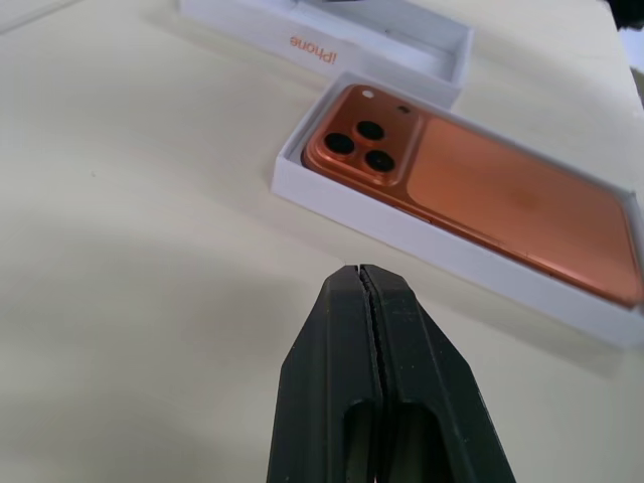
Q: checking depth order, the spot at <469, 382> or the white box seen at <423, 226> nearer the camera?
[A] the spot at <469, 382>
[B] the white box seen at <423, 226>
A: [A] the spot at <469, 382>
Q: Tell me the distance from the viewpoint to the spot at <453, 275>.
[A] 22.2 centimetres
[B] 9.4 centimetres
[C] 14.4 centimetres
A: [C] 14.4 centimetres
Q: how far away is the spot at <257, 270> from the camera in this shot
[A] 7.6 centimetres
[B] 20.4 centimetres
[C] 12.5 centimetres
[D] 4.6 centimetres
A: [C] 12.5 centimetres
Q: I want to know how far the spot at <411, 325> is from the camera.
[A] 3.6 centimetres
[B] 6.8 centimetres
A: [B] 6.8 centimetres
Q: So how far away from us is the spot at <620, 310> in this picture?
[A] 32.6 centimetres
[B] 21.2 centimetres
[C] 13.7 centimetres
A: [C] 13.7 centimetres
Q: Report the point-to-point distance between the spot at <257, 270> and the white box seen at <423, 226>.
[A] 3.3 centimetres
[B] 5.8 centimetres
[C] 1.9 centimetres
[D] 1.1 centimetres
A: [B] 5.8 centimetres
Q: From the camera, how far is the spot at <240, 275>?
[A] 86.7 centimetres
[B] 12.2 centimetres
[C] 45.1 centimetres
[D] 23.4 centimetres
A: [B] 12.2 centimetres
Q: How far back from the lens is the spot at <245, 213>?
[A] 8.8 centimetres
[B] 13.8 centimetres
A: [B] 13.8 centimetres
